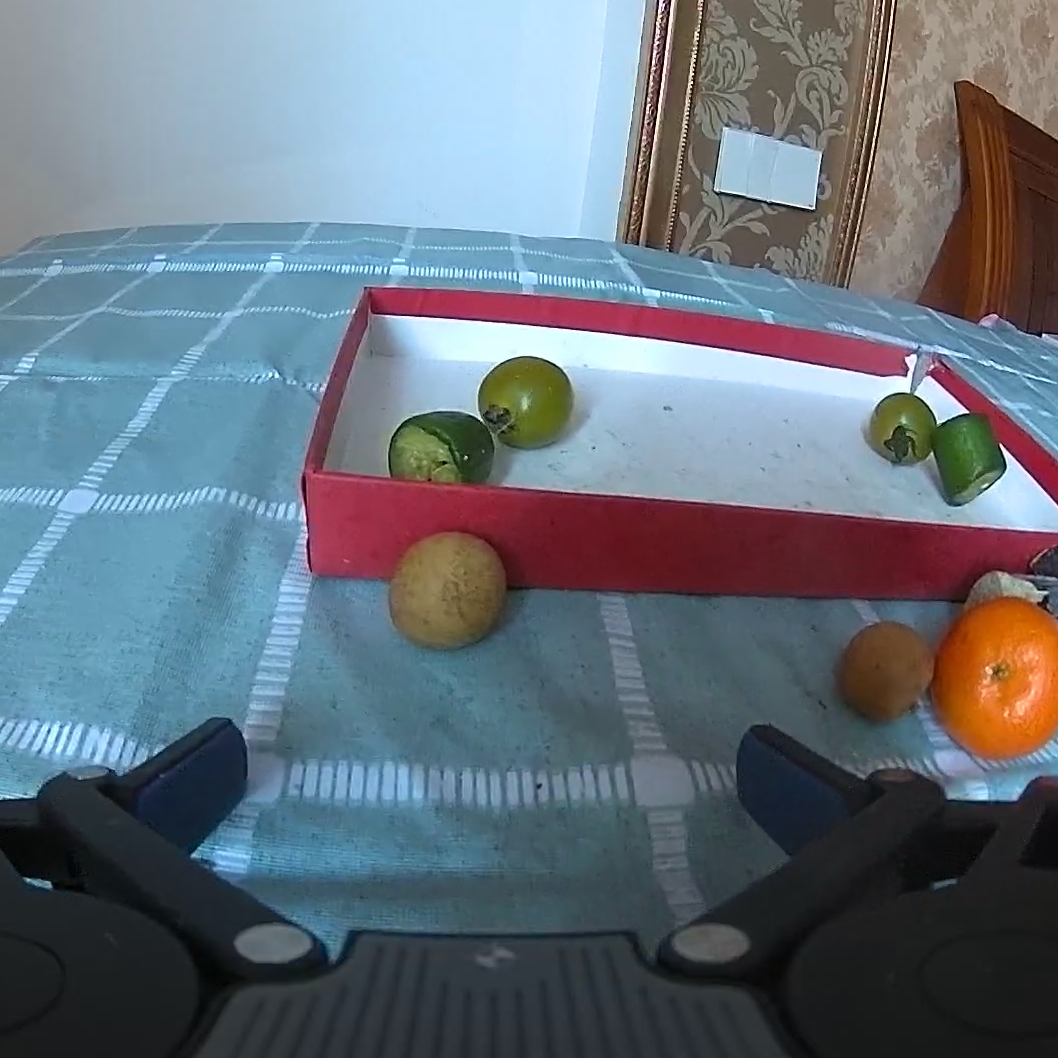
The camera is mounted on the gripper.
Input: Can you estimate how far the brown fruit at [888, 663] is from the wooden headboard at [1049, 247]? Report lengths in cm.
Output: 135.8cm
Input: Would you mind estimating how wide the green fruit at [526, 396] is? Report lengths in cm.
Output: 3.4cm
